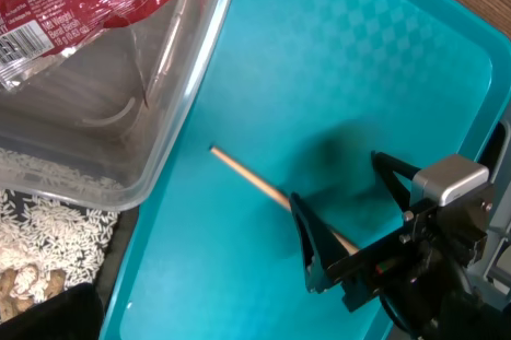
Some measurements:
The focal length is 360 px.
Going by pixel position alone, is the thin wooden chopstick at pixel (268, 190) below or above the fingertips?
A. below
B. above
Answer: B.
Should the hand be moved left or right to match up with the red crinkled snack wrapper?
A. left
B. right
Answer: A.
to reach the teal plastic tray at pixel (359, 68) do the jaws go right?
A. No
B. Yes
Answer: B.
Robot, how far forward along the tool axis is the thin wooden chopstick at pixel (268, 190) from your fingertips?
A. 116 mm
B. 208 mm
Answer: B.
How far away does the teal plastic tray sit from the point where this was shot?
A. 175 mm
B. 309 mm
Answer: B.
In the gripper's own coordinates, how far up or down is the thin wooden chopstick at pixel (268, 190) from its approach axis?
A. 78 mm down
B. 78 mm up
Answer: A.
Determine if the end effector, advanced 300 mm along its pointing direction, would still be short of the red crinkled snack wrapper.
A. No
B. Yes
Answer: A.
